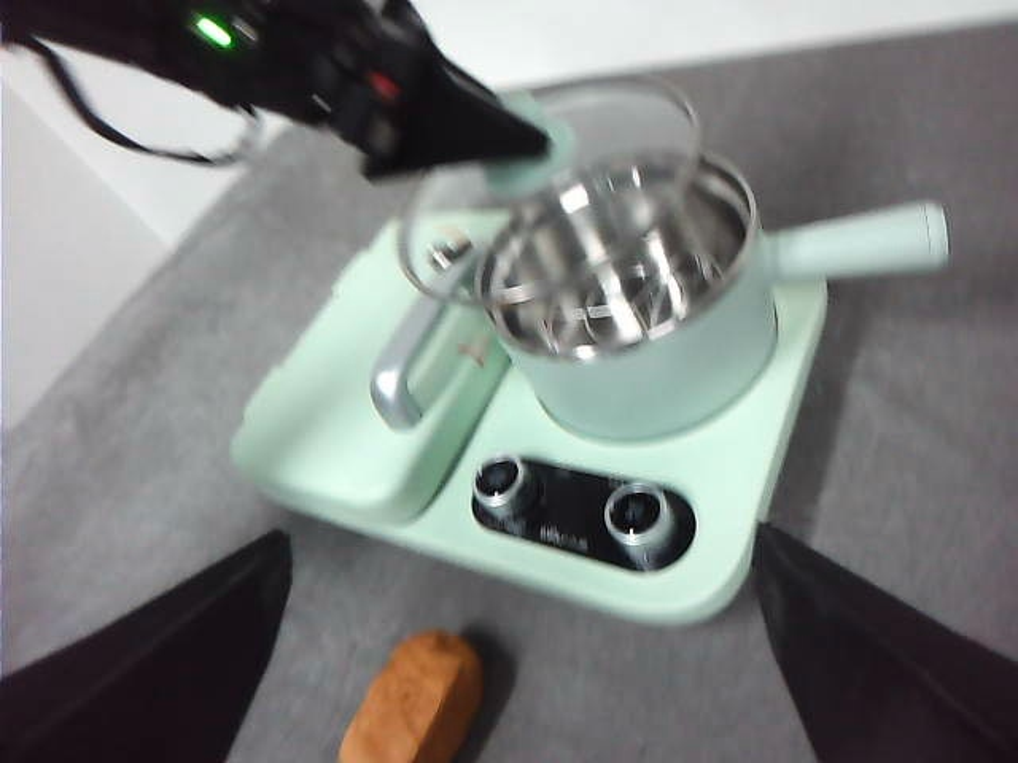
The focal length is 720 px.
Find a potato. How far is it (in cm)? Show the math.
Location: (414, 700)
Edge pixels: (371, 683), (467, 736)
Apparent size = √((467 − 371)² + (736 − 683)²) = 110 px
True size ≈ 6.0 cm
Distance from the camera = focal length × true size / apparent size = 720 × 6.0 / 110 = 39.3 cm
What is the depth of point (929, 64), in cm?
58.6
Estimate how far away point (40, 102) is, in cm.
123.7
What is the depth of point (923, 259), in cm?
34.1
